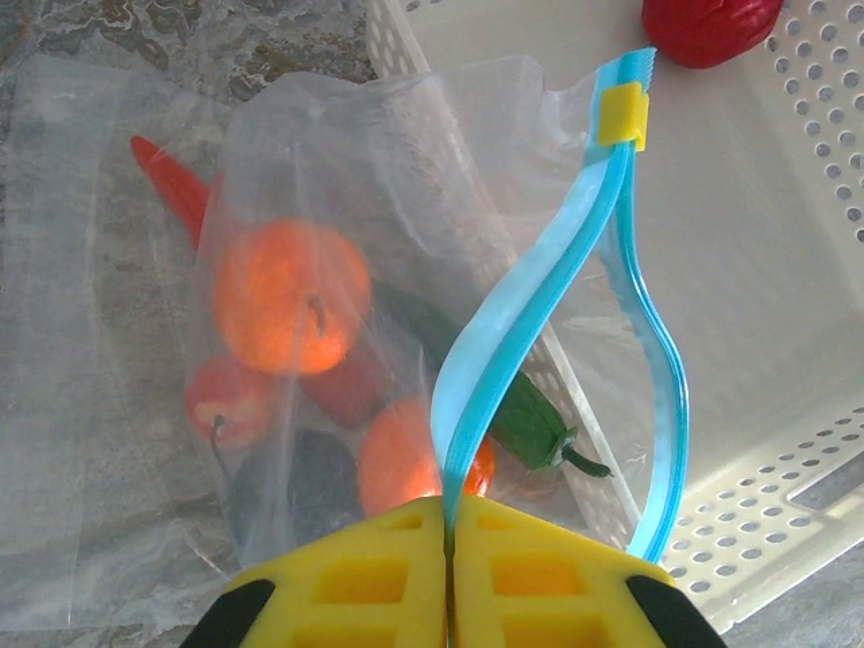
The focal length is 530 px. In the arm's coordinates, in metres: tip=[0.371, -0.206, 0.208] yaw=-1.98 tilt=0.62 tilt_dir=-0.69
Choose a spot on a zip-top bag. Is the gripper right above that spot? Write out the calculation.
Zip-top bag: at (317, 162)
Where the gripper would land: (385, 456)
Gap right in the picture ≈ -0.035 m
Gap up in the picture ≈ 0.147 m
Picture right, in the arm's axes = (cos(yaw), sin(yaw)) = (cos(-1.98), sin(-1.98)) = (-0.398, -0.917)
Picture up, in the arm's axes = (-sin(yaw), cos(yaw)) = (0.917, -0.398)
Move = gap right × picture right + gap up × picture up = -0.035 × (-0.398, -0.917) + 0.147 × (0.917, -0.398) = (0.149, -0.026) m
Goal = tip + move = (0.371, -0.206) + (0.149, -0.026) = (0.520, -0.232) m
Length of the move = √(0.149² + (-0.026)²) = 0.151 m
Lined up (within 0.02 m)? 0.151 ≥ 0.02, so no
